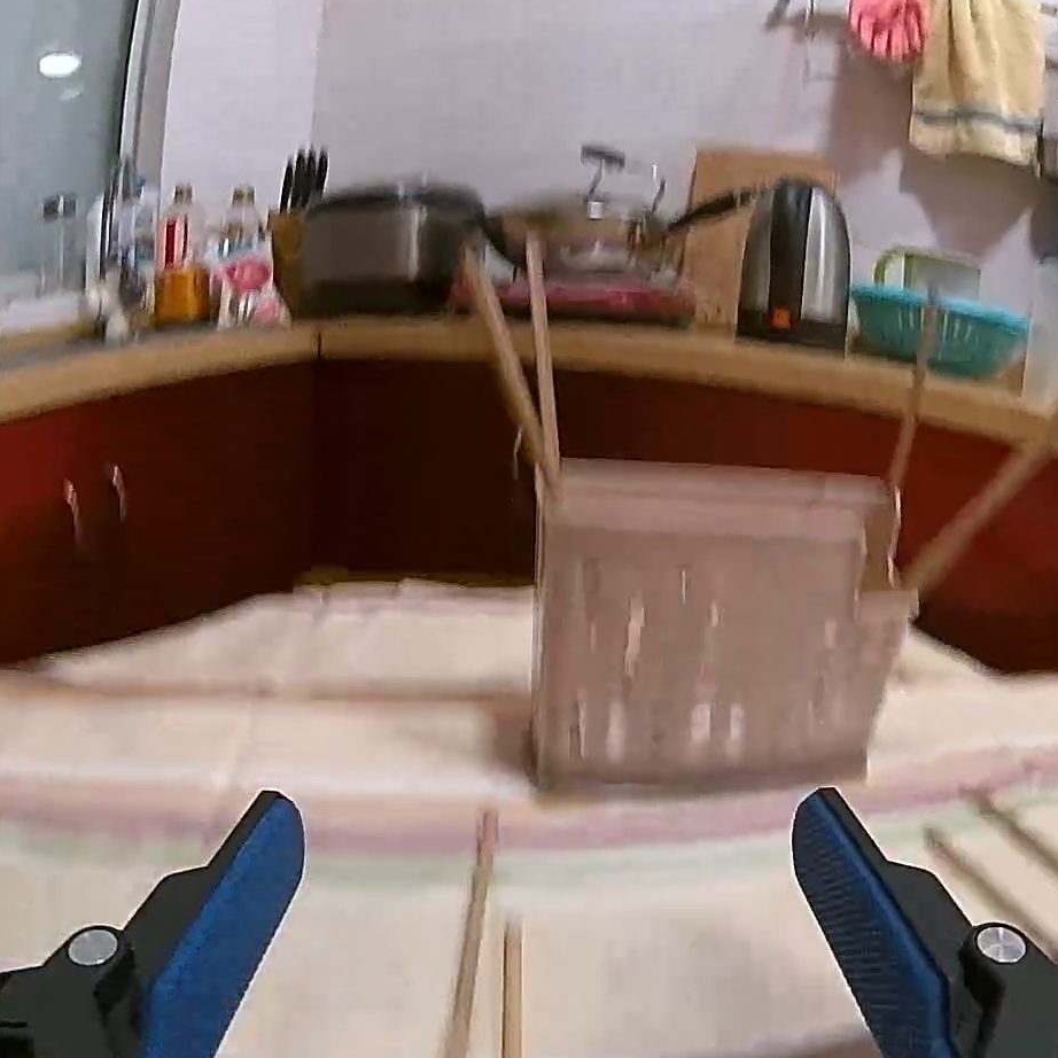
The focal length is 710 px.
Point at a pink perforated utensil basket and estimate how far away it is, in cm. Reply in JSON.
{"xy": [724, 622], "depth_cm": 29.6}
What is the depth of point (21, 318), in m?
0.89
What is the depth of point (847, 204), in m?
1.01
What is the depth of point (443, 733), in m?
0.38
